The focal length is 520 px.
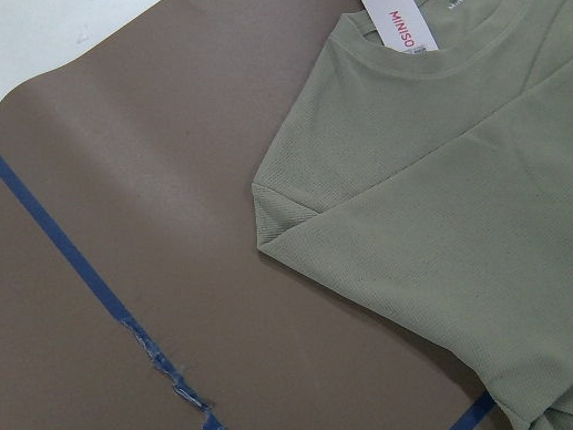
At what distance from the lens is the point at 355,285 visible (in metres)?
0.346

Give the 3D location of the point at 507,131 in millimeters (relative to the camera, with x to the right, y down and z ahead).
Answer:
(165, -63, 380)

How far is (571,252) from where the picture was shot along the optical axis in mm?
343

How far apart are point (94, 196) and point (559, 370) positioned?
0.336 m

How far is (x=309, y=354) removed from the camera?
337mm

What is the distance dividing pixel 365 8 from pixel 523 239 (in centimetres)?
22.9

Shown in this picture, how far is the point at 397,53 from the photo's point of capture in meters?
0.414

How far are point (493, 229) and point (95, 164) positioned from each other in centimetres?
29.5

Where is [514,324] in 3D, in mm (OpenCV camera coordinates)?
(148, 71, 326)

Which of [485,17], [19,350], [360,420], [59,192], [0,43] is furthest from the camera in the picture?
[0,43]

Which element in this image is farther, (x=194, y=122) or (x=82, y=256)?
(x=194, y=122)

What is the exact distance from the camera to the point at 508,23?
0.419m

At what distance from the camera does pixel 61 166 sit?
39.7 centimetres

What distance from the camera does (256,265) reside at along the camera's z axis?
0.361 metres

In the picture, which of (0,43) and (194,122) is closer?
(194,122)

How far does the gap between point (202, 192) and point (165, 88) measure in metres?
0.096

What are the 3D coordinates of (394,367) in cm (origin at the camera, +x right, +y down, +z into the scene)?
(7.0, 9.9, 33.0)

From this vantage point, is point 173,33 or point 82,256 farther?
point 173,33

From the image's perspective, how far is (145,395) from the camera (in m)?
0.334

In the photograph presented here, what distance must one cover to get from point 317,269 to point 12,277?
0.697ft

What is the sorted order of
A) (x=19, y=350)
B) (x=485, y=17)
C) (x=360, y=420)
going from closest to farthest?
(x=360, y=420) < (x=19, y=350) < (x=485, y=17)

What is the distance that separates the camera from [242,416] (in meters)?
0.325

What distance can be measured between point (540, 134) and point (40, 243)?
0.372 m
